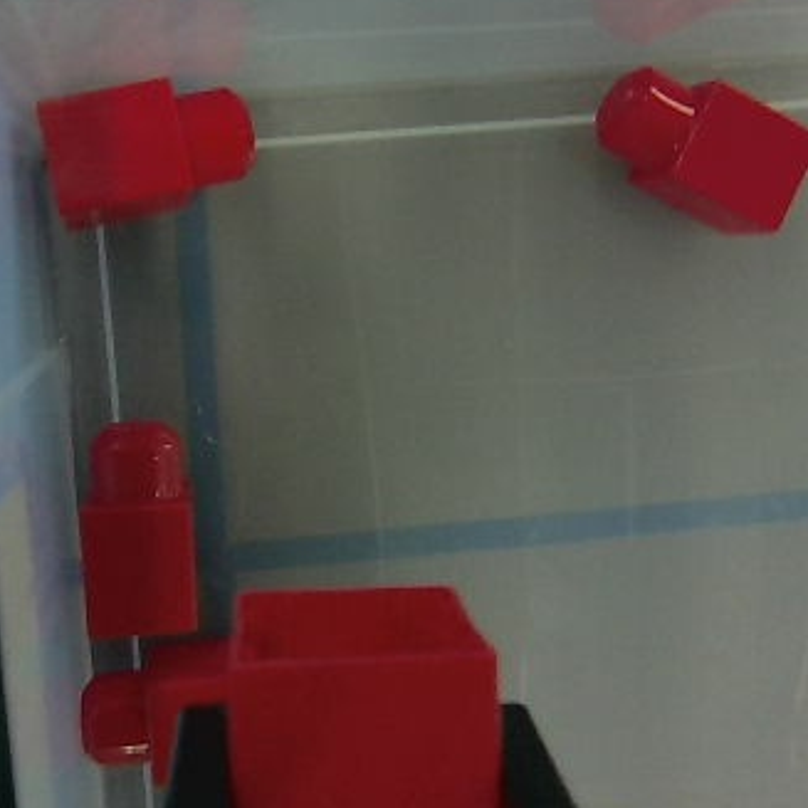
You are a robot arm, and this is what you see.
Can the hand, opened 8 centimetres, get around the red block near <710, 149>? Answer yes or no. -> yes
